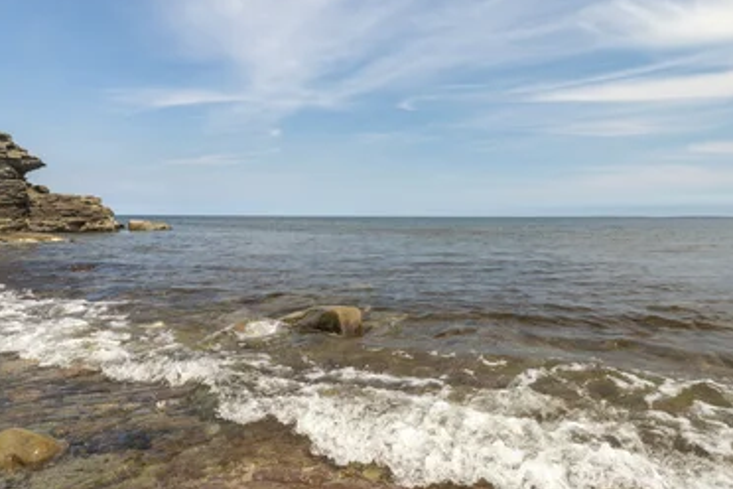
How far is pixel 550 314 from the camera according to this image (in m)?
17.2

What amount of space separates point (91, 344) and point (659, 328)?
51.0ft

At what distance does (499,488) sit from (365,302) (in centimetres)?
1323

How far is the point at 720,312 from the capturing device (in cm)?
1743

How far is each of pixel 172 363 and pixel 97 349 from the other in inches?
95.8

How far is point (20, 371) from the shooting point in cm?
1098

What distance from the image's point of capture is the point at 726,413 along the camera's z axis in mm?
8940

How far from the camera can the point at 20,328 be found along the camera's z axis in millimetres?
14684

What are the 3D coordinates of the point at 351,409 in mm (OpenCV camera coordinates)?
(-256, 2853, 9009)

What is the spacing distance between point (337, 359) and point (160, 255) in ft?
103

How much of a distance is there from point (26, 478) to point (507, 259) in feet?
111

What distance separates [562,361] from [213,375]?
7715 mm

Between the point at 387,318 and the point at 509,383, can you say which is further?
the point at 387,318

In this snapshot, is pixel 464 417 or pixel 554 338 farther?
pixel 554 338

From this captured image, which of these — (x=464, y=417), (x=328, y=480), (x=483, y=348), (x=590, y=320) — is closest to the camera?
(x=328, y=480)

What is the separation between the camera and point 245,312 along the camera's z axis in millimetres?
17698

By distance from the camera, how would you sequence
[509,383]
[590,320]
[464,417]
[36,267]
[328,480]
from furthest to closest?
[36,267], [590,320], [509,383], [464,417], [328,480]

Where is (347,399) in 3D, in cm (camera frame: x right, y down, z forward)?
(-34, 283, 951)

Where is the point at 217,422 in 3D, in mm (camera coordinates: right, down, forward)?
(-2437, 2936, 8537)

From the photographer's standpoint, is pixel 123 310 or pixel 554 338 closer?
pixel 554 338

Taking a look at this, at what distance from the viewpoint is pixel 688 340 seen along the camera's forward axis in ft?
45.7

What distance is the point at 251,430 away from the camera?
826 cm

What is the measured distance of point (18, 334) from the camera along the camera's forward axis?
14.0 meters
